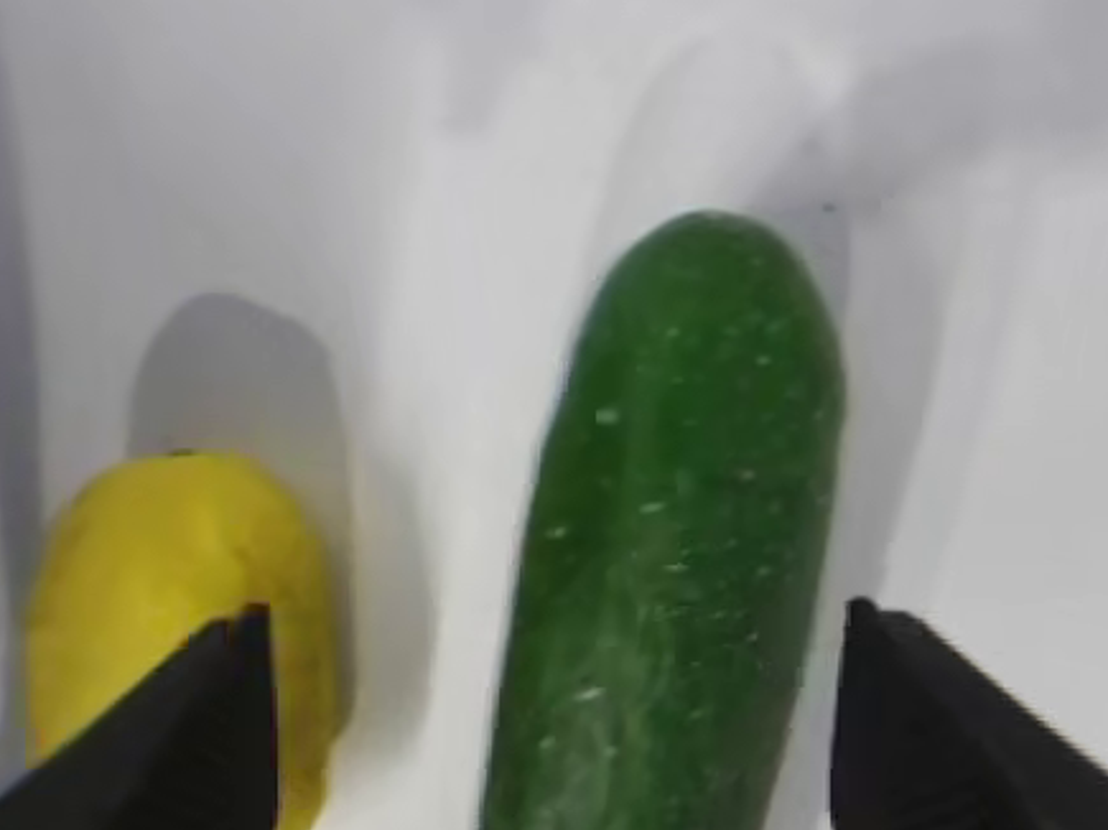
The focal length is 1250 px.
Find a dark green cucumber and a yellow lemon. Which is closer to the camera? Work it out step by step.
Dark green cucumber: pixel (683, 502), depth ≈ 17.4 cm
Yellow lemon: pixel (179, 541), depth ≈ 21.1 cm
Comparison: 17.4 < 21.1
Closer: dark green cucumber
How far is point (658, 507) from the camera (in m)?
0.18
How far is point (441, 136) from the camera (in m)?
0.23
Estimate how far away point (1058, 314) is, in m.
0.20
